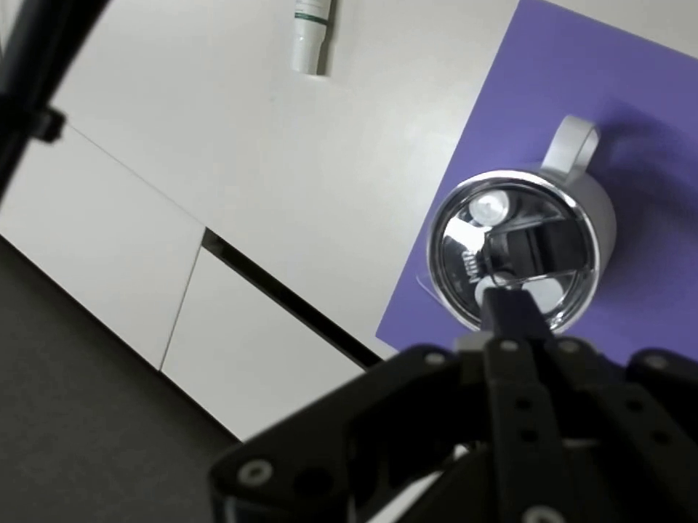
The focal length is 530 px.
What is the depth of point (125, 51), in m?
0.474
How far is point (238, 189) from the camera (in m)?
0.454
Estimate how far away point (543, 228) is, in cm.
25.4
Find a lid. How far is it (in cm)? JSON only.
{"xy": [512, 234], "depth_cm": 26.1}
